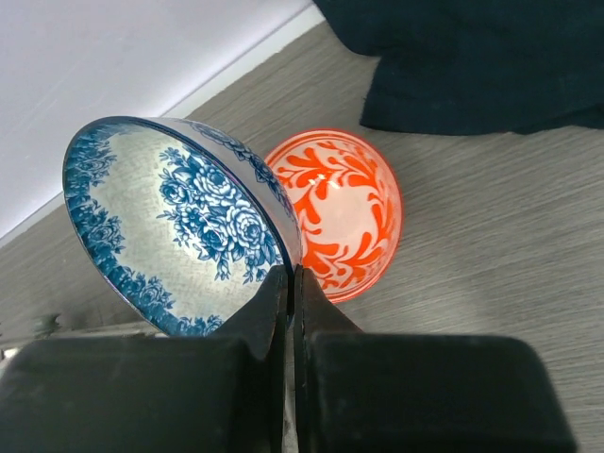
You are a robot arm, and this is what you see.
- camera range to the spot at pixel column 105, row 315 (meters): 0.452
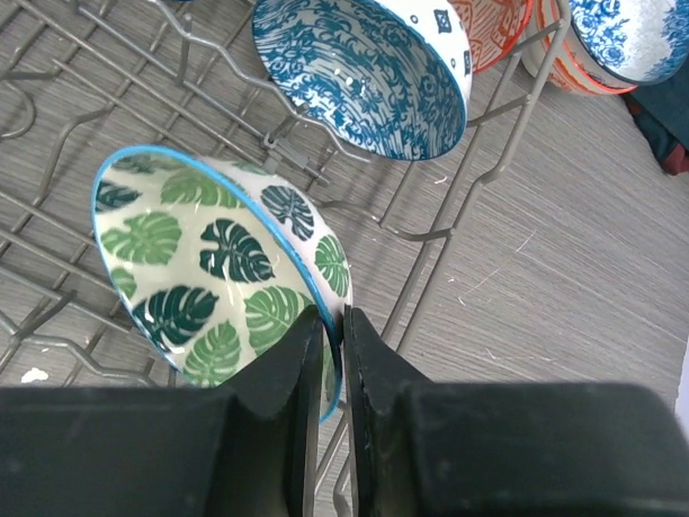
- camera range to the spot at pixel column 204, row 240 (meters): 0.189
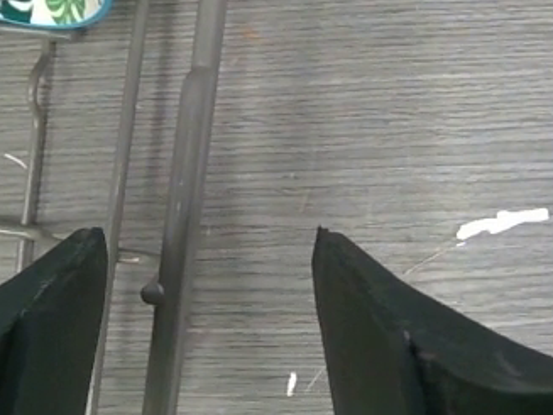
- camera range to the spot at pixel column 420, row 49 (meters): 0.230
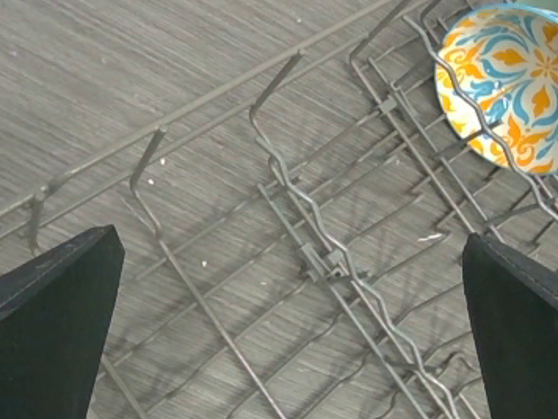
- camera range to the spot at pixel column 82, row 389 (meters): 0.128
